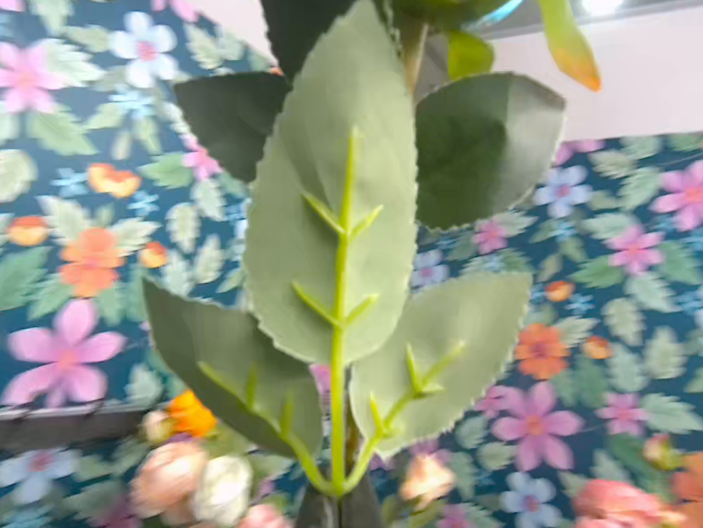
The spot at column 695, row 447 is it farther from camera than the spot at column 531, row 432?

nope

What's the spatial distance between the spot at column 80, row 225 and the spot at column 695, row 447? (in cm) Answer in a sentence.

It comes to 88.3 centimetres.

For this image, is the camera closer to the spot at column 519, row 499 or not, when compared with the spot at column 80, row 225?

nope

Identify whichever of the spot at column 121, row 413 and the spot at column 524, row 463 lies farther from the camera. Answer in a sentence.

The spot at column 524, row 463 is farther.

